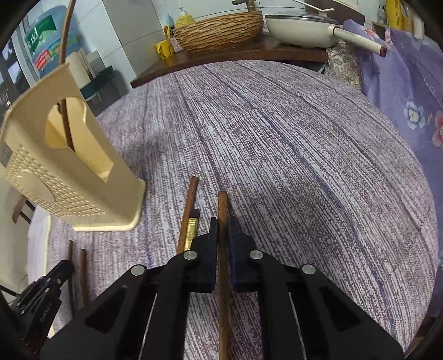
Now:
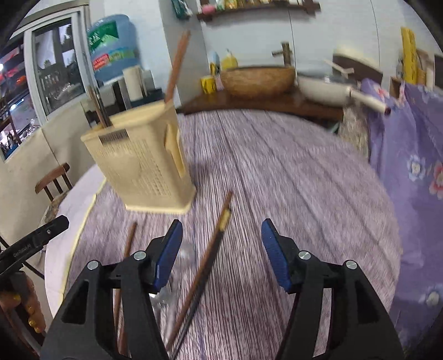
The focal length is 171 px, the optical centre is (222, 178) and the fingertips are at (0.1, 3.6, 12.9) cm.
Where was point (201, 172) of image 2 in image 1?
[151, 155]
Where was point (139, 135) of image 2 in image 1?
[13, 139]
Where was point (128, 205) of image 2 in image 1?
[74, 226]
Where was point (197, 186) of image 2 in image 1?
[146, 179]
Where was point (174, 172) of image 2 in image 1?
[85, 177]
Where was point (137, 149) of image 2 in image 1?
[23, 161]
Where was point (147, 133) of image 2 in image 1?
[17, 133]
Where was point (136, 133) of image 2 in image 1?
[10, 139]
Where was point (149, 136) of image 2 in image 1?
[21, 138]
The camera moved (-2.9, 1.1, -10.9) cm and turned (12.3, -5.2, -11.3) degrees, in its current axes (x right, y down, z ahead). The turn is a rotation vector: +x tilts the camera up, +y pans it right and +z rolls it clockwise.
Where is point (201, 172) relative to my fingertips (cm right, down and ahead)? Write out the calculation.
Same point in image 1: (151, 155)
Lens distortion: too large to triangulate
Depth by eye ≈ 32.7 cm
Right of the camera = (x − centre x) × depth / focal length = (201 − 222) × 32.7 / 171 = -4.0 cm
Down from the camera = (y − centre y) × depth / focal length = (172 − 178) × 32.7 / 171 = -1.1 cm
Offset = (right, down, depth) − fingertips = (-4.0, -1.1, 32.7) − (0.1, 3.6, 12.9) = (-4.1, -4.7, 19.8) cm
Between the fingers? no
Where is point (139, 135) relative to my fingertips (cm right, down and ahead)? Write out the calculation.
Same point in image 1: (13, 139)
Lens distortion: too large to triangulate
Depth by eye ≈ 16.8 cm
Right of the camera ≈ -9.0 cm
Down from the camera ≈ -4.8 cm
Offset = (right, down, depth) − fingertips = (-9.0, -4.8, 16.8) − (0.1, 3.6, 12.9) = (-9.1, -8.4, 3.9) cm
Between the fingers? no
